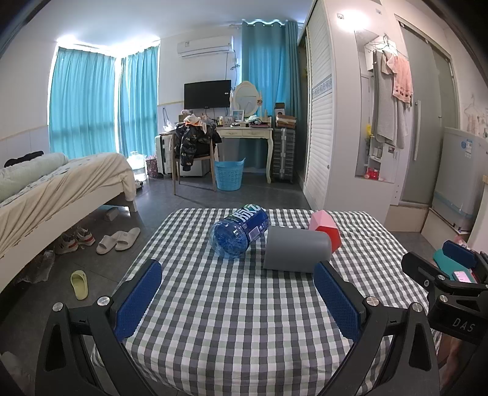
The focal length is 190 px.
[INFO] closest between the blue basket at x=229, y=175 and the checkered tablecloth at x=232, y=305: The checkered tablecloth.
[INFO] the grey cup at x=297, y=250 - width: 6.8 centimeters.
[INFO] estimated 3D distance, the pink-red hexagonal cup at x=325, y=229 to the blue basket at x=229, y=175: 182.0 centimeters.
